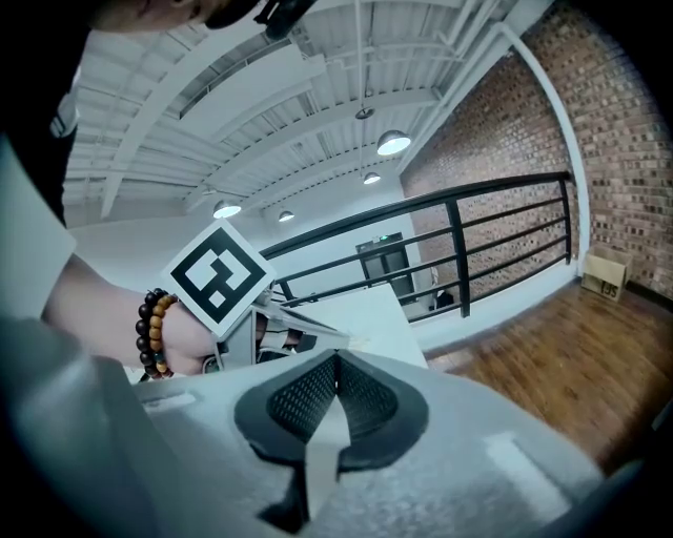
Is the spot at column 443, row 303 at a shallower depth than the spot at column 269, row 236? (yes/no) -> Yes
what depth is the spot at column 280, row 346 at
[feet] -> 0.4ft
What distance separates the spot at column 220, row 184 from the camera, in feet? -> 8.5ft
